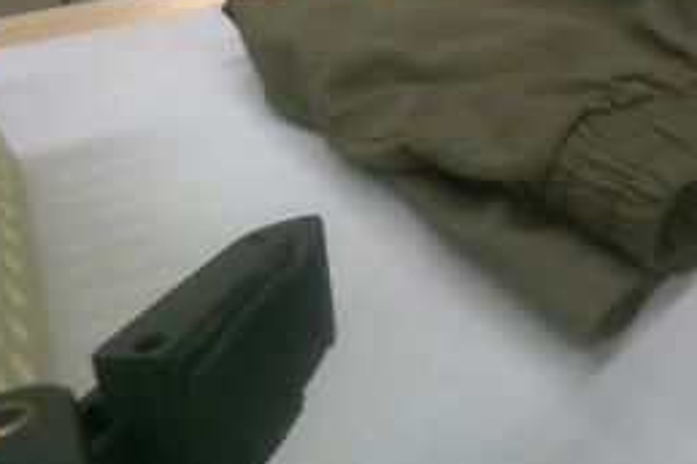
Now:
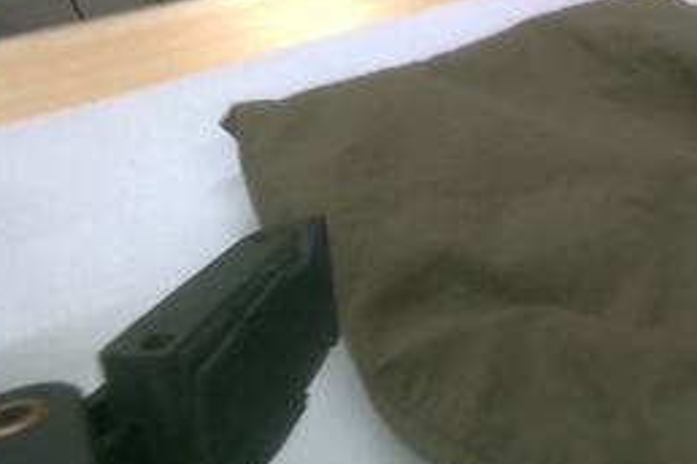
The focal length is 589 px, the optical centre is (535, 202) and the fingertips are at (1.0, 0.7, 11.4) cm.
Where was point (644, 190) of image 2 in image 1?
[541, 36]
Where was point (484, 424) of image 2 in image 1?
[406, 126]
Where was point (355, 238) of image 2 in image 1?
[318, 45]
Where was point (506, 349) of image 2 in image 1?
[424, 97]
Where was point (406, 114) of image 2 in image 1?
out of view
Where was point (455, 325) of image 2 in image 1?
[390, 89]
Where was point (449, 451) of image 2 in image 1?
[382, 143]
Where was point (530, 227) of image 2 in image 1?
[451, 49]
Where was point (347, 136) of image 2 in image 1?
[315, 4]
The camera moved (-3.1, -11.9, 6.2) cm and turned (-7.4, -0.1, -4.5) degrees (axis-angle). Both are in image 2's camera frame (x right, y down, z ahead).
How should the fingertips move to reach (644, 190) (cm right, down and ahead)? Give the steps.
In image 1: (541, 36)
Lens distortion: small
With the camera's turn undone = (541, 36) rotated by (7.4, 0.1, 4.5) degrees = (559, -49)
Parallax in y = -49 - 190 = -239 px
Pixels from centre = -49 - 202 = -251 px
Depth = (focal length · move down - pixels from centre · move ahead) / parallax = (589 · (-11.9) - (-251) · 6.2) / (-239) = (-7009.1 - (-1556.2)) / (-239) = -5452.9 / (-239) = 22.8 cm
Right of the camera = (x - centre x) · depth / focal length = (644 - 535) · 22.8 / 589 = 4.2 cm
Down from the camera = (y - centre y) · depth / focal length = (190 - 202) · 22.8 / 589 = -0.5 cm
Offset = (right, down, depth) - fingertips = (4.2, -0.5, 22.8) - (1.0, 0.7, 11.4) = (3.2, -1.2, 11.4) cm
Would the fingertips close on that exact spot? no
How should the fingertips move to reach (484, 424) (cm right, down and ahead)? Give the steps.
In image 1: (406, 126)
Lens distortion: small
With the camera's turn undone = (406, 126) rotated by (7.4, 0.1, 4.5) degrees = (413, 37)
Parallax in y = 37 - 424 = -387 px
Pixels from centre = 37 - 202 = -165 px
Depth = (focal length · move down - pixels from centre · move ahead) / parallax = (589 · (-11.9) - (-165) · 6.2) / (-387) = (-7009.1 - (-1023)) / (-387) = -5986.1 / (-387) = 15.5 cm
Right of the camera = (x - centre x) · depth / focal length = (484 - 535) · 15.5 / 589 = -1.3 cm
Down from the camera = (y - centre y) · depth / focal length = (424 - 202) · 15.5 / 589 = 5.8 cm
Offset = (right, down, depth) - fingertips = (-1.3, 5.8, 15.5) - (1.0, 0.7, 11.4) = (-2.3, 5.1, 4.1) cm
Would the fingertips close on that exact spot? no
